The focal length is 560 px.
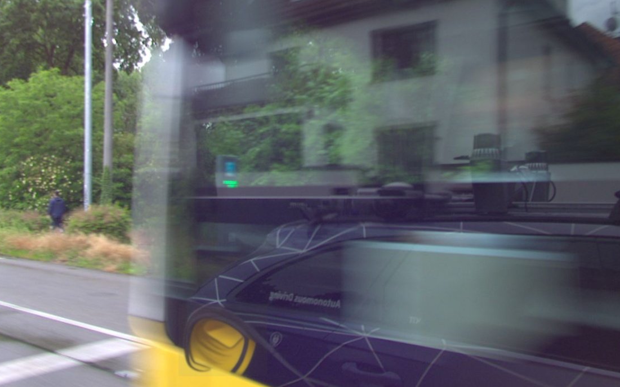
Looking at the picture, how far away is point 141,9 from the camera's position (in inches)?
53.1

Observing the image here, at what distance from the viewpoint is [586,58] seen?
119cm

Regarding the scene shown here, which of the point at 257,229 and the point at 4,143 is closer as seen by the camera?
the point at 257,229

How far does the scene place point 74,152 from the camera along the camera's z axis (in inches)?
1139

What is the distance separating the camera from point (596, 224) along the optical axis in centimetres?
687

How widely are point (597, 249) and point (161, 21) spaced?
21.8ft

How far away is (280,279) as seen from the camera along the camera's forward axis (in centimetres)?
930

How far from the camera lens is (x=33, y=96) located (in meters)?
25.4

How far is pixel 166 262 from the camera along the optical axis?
11.0 metres

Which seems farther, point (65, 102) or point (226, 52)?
point (65, 102)

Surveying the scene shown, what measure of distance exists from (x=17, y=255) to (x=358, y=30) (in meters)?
15.1

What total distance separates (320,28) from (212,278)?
913 cm

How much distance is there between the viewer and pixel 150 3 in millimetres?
1374

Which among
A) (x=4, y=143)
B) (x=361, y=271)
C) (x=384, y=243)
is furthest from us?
(x=4, y=143)

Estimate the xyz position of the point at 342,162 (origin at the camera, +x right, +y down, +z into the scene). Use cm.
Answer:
(91, -87, 1650)

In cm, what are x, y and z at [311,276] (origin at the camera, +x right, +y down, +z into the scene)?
(1, 130, 911)

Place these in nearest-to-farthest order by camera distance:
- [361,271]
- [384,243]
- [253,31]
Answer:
[253,31], [361,271], [384,243]

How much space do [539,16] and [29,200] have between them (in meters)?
27.3

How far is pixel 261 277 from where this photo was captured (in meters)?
9.34

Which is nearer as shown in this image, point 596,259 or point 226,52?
point 226,52

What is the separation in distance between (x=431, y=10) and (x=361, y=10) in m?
0.16

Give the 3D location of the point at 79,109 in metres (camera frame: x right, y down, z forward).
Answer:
(-11.35, -4.01, 26.79)

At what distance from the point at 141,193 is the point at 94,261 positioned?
16991mm
